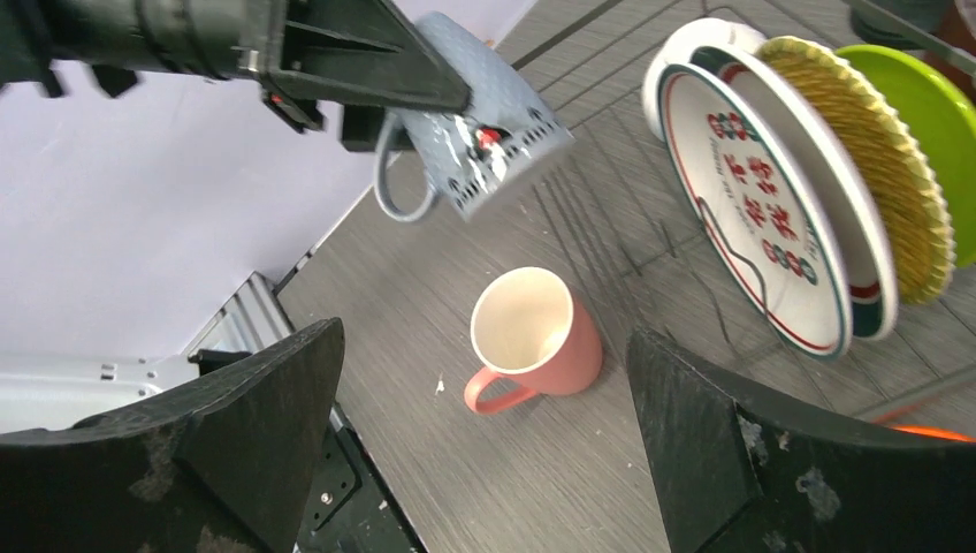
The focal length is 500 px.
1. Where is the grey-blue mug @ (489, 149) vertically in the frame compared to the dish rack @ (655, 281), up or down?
Up
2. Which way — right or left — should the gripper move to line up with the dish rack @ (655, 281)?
Right
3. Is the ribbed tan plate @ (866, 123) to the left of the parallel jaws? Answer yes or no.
No
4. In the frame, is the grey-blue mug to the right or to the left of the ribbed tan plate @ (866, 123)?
Left
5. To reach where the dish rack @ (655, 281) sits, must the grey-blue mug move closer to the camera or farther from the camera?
Farther
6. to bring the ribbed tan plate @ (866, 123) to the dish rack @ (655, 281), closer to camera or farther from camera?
Farther
